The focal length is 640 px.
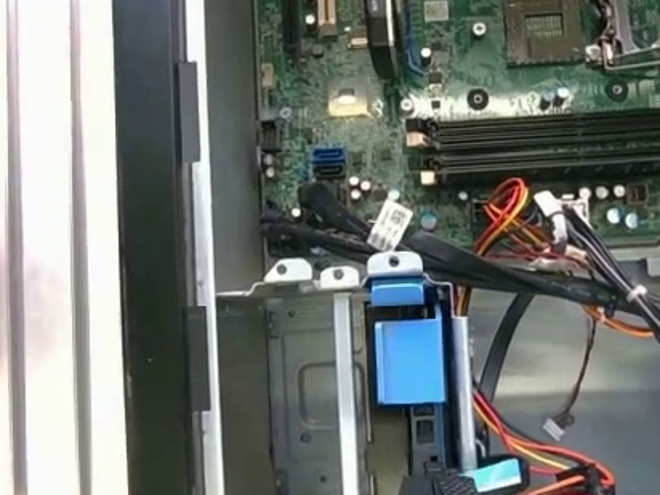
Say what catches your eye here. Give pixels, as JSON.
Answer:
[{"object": "light-blue-tipped wire connector", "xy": [494, 476]}]

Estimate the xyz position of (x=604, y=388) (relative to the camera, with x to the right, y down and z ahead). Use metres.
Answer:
(0.151, 0.078, 0.334)

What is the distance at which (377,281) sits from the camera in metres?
0.200

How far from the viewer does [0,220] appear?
0.397 m

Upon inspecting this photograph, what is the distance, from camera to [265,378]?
0.348 metres

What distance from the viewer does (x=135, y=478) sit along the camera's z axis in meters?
0.191

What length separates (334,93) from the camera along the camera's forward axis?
13.82 inches

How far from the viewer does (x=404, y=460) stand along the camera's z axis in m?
0.201

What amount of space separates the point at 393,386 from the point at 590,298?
0.129 m

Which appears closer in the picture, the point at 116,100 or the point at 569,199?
the point at 116,100

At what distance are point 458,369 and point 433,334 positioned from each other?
0.74 inches

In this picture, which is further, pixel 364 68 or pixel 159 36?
pixel 364 68

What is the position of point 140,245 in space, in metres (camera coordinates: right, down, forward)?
(-0.056, 0.000, 0.195)

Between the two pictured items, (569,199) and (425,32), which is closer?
(569,199)

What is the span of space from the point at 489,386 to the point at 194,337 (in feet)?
0.517

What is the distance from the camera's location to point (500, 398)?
342 millimetres

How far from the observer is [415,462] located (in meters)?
0.198

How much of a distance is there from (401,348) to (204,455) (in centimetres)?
6.8
